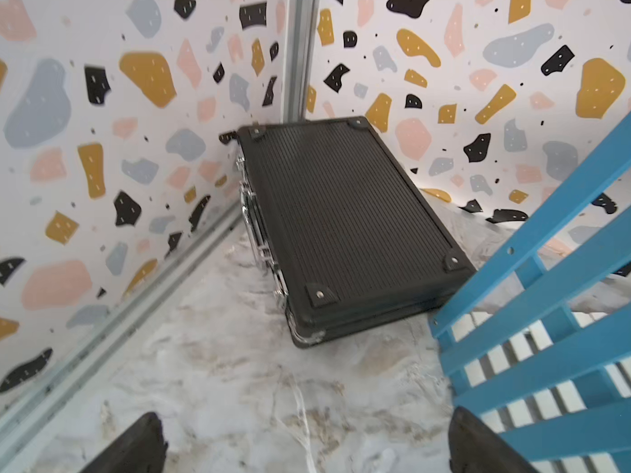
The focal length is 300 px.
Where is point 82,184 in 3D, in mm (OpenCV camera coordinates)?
(-221, -46, 282)

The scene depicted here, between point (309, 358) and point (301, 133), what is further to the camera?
point (301, 133)

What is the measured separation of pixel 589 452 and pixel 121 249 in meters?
0.433

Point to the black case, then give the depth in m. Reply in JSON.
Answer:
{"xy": [346, 234], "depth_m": 0.329}

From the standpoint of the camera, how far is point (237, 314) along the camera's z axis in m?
0.318

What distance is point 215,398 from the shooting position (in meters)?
0.267

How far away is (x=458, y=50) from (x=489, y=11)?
41 millimetres

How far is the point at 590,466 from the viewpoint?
0.904 ft

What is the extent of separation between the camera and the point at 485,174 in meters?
0.448

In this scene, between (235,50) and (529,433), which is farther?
(235,50)

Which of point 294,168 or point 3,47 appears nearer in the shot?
point 3,47

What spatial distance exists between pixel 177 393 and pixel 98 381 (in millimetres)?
72

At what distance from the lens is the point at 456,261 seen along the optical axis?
32.6 cm

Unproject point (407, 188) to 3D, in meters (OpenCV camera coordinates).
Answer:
(0.115, -0.056, 0.393)

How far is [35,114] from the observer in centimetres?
23.0

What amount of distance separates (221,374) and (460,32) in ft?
1.428

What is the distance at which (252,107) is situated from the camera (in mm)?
449

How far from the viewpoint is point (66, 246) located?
28.9 cm
